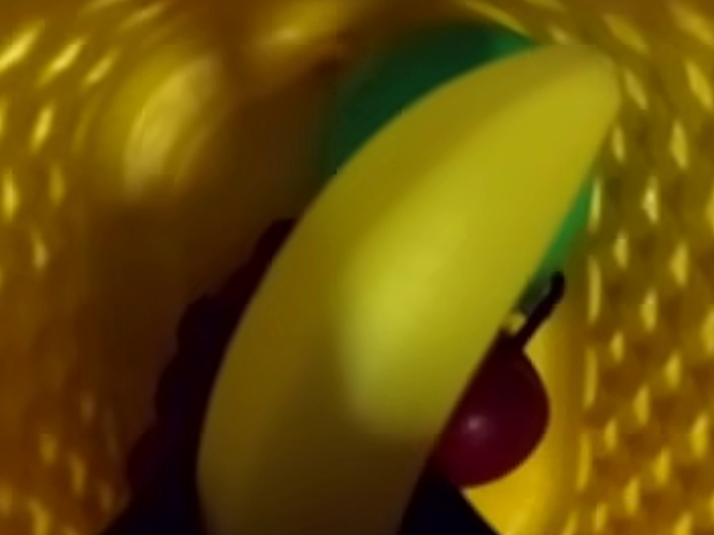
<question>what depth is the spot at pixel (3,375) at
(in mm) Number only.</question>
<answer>145</answer>
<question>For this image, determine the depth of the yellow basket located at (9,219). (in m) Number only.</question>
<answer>0.150</answer>
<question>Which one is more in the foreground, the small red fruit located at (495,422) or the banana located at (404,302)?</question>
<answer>banana</answer>
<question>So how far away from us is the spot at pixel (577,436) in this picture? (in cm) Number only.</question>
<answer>23.3</answer>
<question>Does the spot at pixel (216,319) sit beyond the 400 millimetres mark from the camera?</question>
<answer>no</answer>
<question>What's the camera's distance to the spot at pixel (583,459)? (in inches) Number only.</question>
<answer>9.2</answer>
